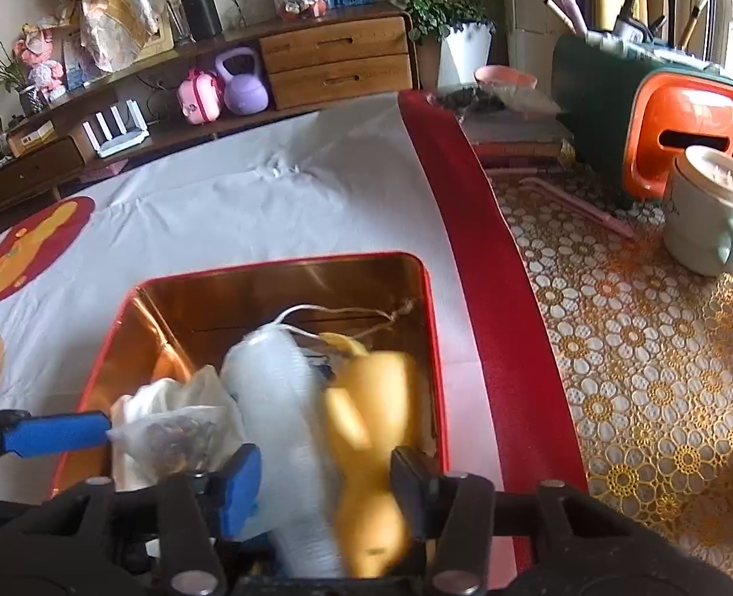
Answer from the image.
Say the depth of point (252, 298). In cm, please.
26.5 centimetres

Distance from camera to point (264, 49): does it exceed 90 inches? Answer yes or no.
No

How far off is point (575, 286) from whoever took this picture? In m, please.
0.296 metres

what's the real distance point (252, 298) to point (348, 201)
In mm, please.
164 millimetres

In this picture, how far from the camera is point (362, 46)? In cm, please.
136.3 centimetres

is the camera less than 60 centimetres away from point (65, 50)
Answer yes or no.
No

